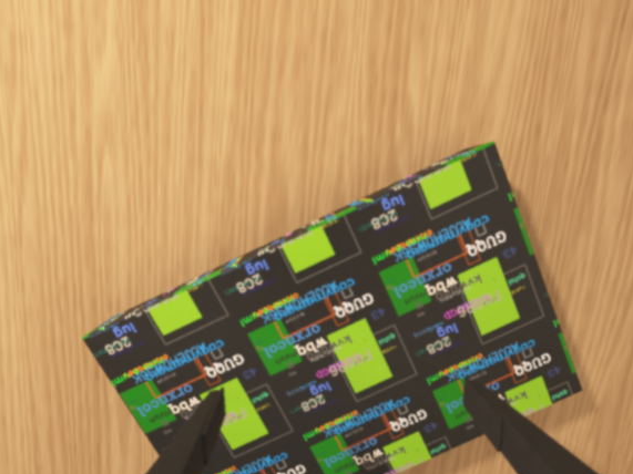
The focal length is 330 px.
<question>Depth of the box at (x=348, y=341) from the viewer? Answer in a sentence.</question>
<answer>Its depth is about 5.5 inches.</answer>
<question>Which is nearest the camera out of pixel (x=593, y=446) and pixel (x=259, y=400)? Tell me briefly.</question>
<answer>pixel (x=259, y=400)</answer>
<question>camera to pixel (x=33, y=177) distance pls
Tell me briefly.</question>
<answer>Approximately 5.8 inches.</answer>
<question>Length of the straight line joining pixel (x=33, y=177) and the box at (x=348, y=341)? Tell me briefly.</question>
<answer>Best guess: 6.2 inches.</answer>
